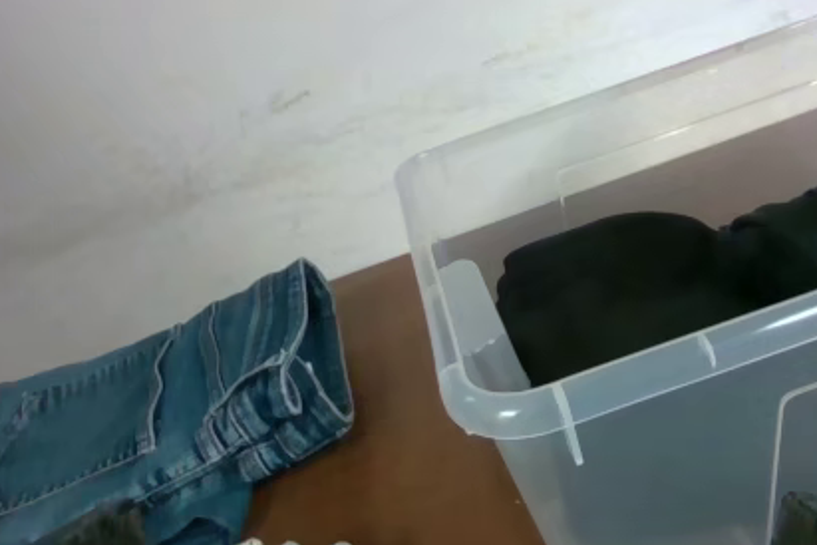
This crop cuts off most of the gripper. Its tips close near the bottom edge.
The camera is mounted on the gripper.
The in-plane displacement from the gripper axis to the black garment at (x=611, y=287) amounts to 85 millimetres to the right and 86 millimetres down.
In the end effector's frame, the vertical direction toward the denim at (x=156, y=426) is down.
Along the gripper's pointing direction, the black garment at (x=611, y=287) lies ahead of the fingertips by 272 millimetres.
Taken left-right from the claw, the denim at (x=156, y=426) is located 196 millimetres to the left.
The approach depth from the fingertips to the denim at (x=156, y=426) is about 260 millimetres.
